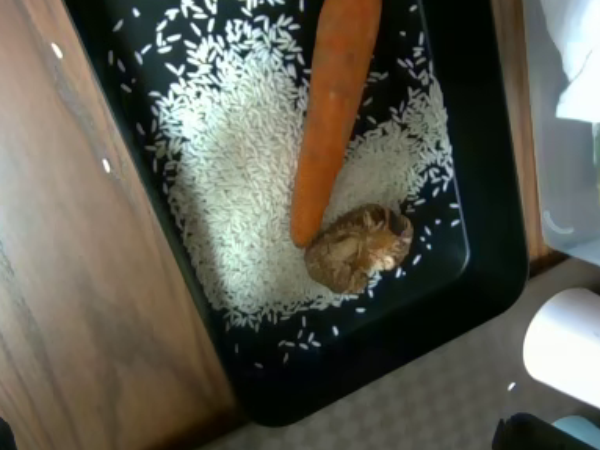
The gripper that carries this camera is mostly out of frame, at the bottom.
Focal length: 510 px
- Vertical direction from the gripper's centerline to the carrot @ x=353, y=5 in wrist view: Up
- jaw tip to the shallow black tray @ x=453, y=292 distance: 26.6 cm
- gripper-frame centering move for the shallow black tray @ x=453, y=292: Right 12.7 cm, then down 8.9 cm
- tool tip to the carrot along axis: 19.2 cm
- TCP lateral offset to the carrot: Right 4.4 cm
